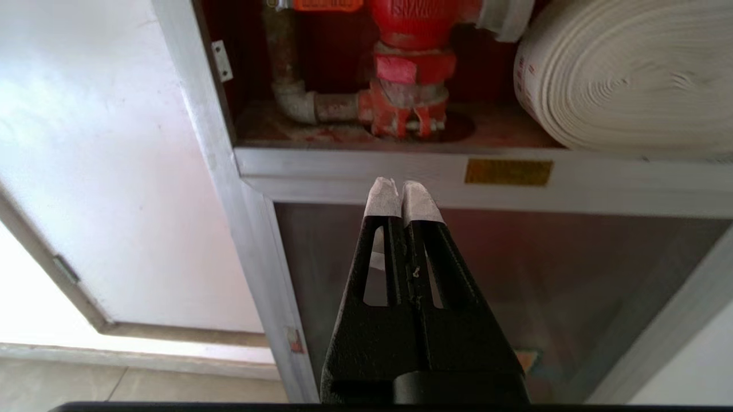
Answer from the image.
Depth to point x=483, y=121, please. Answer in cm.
47.5
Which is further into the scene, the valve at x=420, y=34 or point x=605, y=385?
point x=605, y=385
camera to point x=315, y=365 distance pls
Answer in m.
0.736
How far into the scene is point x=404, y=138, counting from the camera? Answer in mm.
435
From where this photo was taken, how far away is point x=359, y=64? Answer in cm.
46.7
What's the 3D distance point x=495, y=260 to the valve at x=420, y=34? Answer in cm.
30.4
